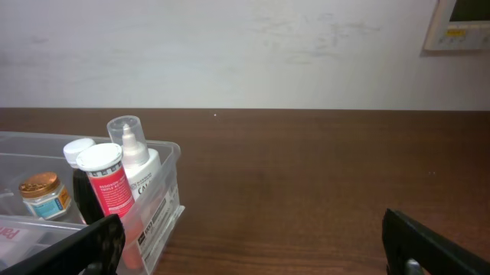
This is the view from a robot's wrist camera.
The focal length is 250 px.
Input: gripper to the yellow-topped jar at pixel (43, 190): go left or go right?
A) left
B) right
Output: A
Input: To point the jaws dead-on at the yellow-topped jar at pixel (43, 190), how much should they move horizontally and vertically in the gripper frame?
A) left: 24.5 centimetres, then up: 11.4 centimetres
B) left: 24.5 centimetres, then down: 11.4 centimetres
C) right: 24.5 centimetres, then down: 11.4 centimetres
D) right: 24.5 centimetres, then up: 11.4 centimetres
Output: B
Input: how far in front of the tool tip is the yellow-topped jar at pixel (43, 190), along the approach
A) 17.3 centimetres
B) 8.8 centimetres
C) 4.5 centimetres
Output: A
